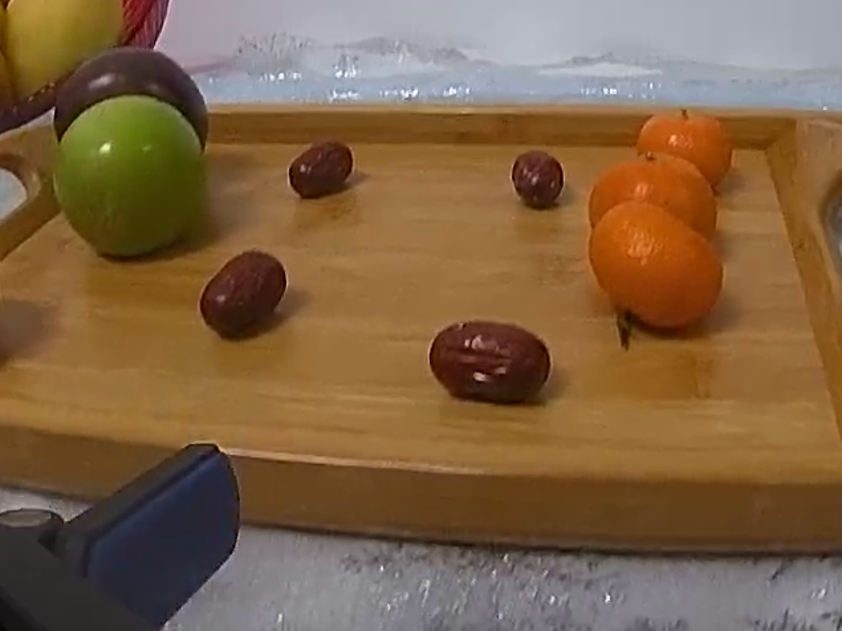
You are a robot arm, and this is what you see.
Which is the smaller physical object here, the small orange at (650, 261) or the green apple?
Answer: The small orange
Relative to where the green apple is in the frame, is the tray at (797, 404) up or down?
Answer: Down
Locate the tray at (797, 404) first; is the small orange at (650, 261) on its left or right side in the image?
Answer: Left
